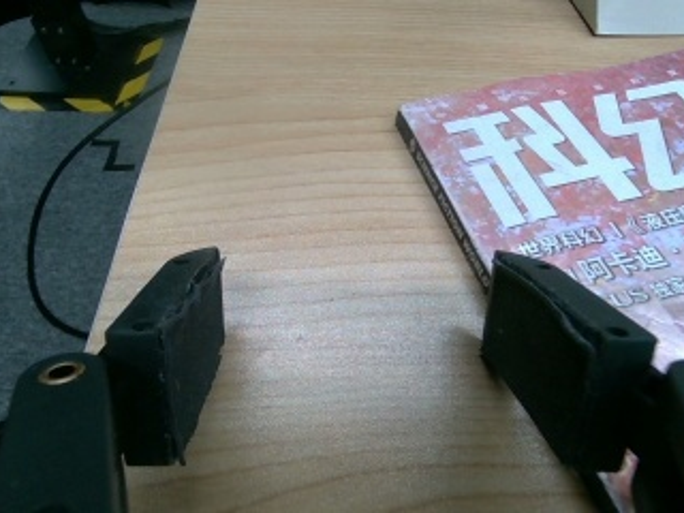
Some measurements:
For the spot at pixel x=163, y=360 versus the spot at pixel x=439, y=99, closer to the camera is the spot at pixel x=163, y=360.
For the spot at pixel x=92, y=90 versus the spot at pixel x=272, y=101, closer to the camera is the spot at pixel x=272, y=101.
For the spot at pixel x=443, y=214 versus the spot at pixel x=409, y=434, closer to the camera is the spot at pixel x=409, y=434.
The photo places the spot at pixel x=291, y=283 at a depth of twelve centimetres.
Straight-line distance, the spot at pixel x=443, y=214 to the spot at pixel x=92, y=90: one hundred twenty-two centimetres.
The real-world distance between the spot at pixel x=439, y=99 and the spot at pixel x=163, y=360 is approximately twelve centimetres.
Going straight from the spot at pixel x=291, y=283 to the spot at pixel x=272, y=101 covers seven centimetres.
